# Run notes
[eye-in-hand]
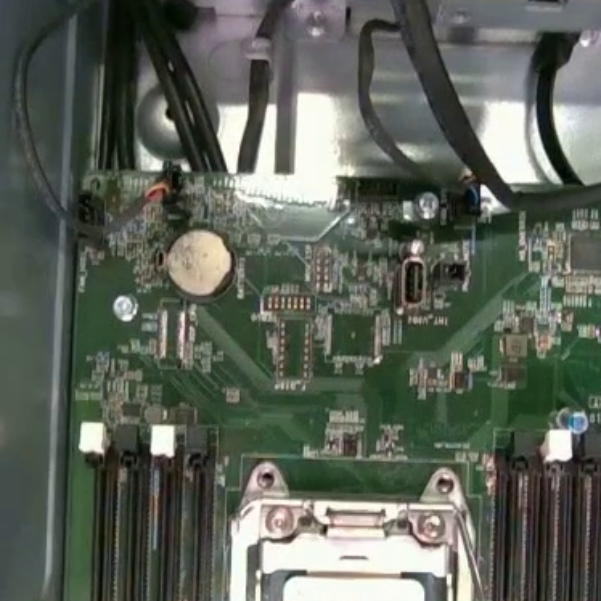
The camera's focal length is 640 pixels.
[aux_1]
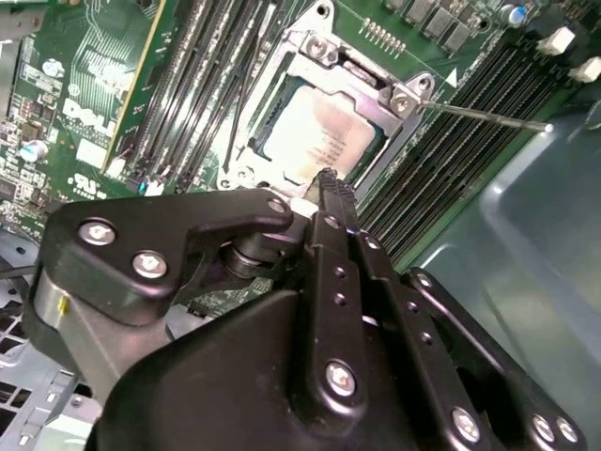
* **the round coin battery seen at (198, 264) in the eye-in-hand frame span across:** 0.021 m
